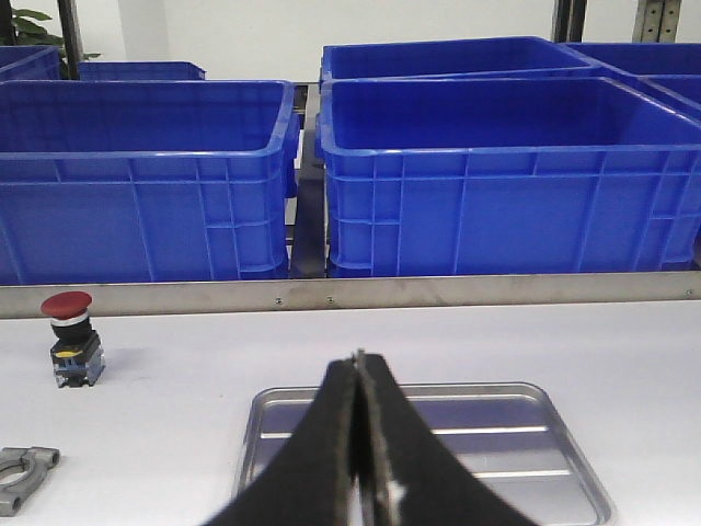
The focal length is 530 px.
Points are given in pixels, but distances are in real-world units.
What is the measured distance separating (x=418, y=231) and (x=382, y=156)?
9.5 cm

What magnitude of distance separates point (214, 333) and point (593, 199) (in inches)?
16.17

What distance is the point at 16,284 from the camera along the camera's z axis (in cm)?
58.5

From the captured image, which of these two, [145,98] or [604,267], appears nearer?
[604,267]

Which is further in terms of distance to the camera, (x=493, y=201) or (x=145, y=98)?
(x=145, y=98)

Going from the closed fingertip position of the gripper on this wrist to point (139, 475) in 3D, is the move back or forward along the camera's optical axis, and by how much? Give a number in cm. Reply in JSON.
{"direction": "forward", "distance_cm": 25.8}

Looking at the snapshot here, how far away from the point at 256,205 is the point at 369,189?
0.116 meters

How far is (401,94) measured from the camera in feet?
2.538

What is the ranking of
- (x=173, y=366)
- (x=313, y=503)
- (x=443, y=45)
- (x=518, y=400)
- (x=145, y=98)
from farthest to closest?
(x=443, y=45)
(x=145, y=98)
(x=173, y=366)
(x=518, y=400)
(x=313, y=503)

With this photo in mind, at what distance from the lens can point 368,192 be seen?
54.2 cm

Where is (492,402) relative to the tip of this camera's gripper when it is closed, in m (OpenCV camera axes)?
(0.110, 0.090, 0.317)

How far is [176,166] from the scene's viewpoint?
52.0cm

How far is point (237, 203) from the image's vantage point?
542 millimetres

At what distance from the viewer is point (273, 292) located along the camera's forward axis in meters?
0.583

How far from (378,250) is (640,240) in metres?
0.278

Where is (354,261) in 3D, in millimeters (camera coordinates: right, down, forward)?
(-1, 11, 583)

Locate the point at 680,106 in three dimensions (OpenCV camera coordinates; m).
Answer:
(0.386, -0.171, 0.641)

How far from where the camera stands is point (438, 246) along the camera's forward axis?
57.6 cm

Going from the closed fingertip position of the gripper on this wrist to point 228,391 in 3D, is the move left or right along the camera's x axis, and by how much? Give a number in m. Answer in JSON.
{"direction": "left", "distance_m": 0.109}

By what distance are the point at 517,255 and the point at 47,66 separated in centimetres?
87.1

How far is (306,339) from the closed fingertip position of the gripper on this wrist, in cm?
42.6

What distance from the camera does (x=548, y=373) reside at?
473 mm

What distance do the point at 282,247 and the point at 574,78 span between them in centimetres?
49.5

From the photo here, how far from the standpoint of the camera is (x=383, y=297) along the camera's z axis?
0.589 meters

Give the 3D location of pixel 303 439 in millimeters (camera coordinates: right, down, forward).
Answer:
(-8, 29, 82)

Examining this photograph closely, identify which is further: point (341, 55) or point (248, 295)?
point (341, 55)

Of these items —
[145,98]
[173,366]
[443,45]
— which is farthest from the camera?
[443,45]
